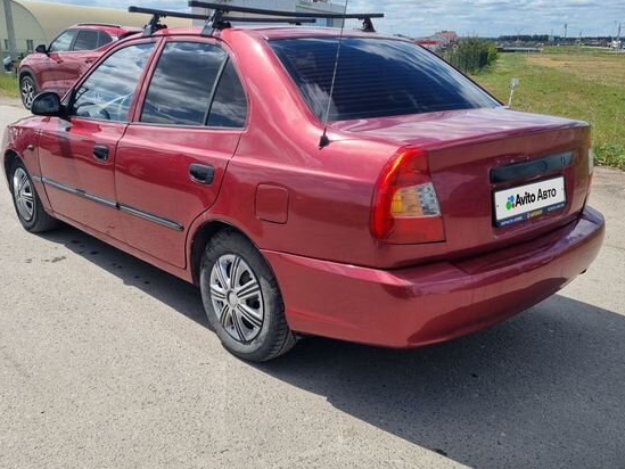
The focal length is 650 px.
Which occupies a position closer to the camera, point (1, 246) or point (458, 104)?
point (458, 104)

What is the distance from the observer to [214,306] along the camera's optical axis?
3.51 metres

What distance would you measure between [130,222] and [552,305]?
106 inches

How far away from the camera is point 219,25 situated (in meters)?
3.65

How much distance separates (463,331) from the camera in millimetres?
2778

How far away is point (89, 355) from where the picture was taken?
346cm

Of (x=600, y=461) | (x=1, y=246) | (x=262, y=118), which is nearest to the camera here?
(x=600, y=461)

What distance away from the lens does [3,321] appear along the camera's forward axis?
3.86m

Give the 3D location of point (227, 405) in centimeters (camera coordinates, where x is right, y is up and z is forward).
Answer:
(-39, -79, 302)

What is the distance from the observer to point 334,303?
2.80 metres

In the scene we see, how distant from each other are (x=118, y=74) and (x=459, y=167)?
8.49ft

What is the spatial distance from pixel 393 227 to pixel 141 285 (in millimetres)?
2423

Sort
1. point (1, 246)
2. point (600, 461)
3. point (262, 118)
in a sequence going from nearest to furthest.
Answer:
point (600, 461)
point (262, 118)
point (1, 246)

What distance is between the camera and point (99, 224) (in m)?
4.38

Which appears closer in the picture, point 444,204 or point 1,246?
point 444,204

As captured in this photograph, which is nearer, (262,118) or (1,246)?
(262,118)

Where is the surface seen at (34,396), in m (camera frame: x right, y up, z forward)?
(-1.31, -0.76, 3.07)

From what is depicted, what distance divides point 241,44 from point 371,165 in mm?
1217

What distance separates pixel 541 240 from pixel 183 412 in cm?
186

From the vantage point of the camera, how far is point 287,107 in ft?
9.97

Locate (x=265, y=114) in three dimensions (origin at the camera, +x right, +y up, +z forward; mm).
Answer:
(-223, 575, 3098)

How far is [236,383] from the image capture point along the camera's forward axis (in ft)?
10.6

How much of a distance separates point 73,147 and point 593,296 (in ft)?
11.9
